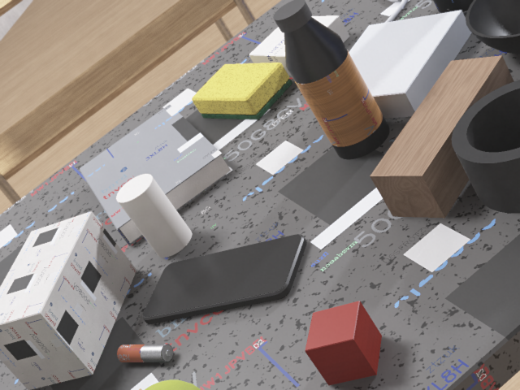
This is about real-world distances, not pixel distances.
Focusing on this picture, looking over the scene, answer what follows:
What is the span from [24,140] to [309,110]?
1.04 m

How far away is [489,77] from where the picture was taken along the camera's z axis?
813mm

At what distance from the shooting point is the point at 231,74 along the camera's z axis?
111.1 centimetres

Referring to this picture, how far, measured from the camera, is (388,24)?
3.320 feet

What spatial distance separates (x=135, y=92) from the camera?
10.709 feet

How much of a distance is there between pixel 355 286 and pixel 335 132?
0.580 ft

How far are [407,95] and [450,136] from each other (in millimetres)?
126

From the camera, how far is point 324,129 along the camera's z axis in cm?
90.0

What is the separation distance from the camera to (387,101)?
2.988 ft

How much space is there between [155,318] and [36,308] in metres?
0.10

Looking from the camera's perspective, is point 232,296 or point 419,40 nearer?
point 232,296

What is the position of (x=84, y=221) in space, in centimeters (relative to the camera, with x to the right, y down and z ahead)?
(-15.4, 2.3, 89.9)

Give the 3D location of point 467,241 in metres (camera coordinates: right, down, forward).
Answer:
(0.150, 0.034, 0.738)

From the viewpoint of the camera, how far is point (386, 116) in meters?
0.93

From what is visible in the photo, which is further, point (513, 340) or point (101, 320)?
point (101, 320)

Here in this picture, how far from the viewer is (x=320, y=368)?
2.244 ft
